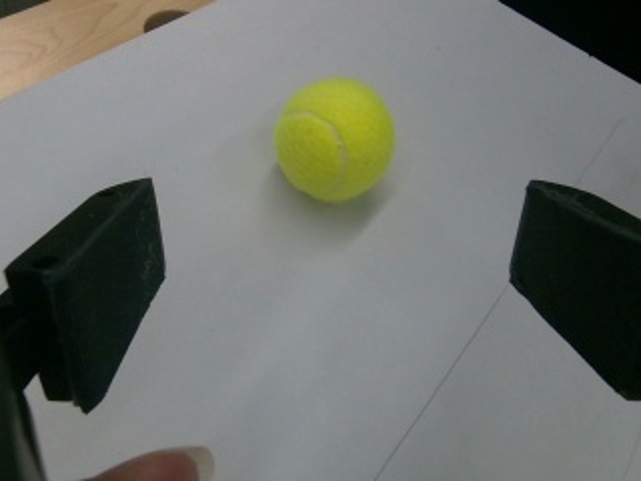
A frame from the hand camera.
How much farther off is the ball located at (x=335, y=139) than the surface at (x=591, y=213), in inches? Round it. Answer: 5in
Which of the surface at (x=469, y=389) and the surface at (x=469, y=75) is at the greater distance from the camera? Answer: The surface at (x=469, y=75)
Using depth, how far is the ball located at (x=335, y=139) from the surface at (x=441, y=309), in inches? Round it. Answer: 4in
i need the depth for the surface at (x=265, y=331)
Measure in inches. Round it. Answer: 8in
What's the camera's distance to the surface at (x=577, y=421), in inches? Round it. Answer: 9in
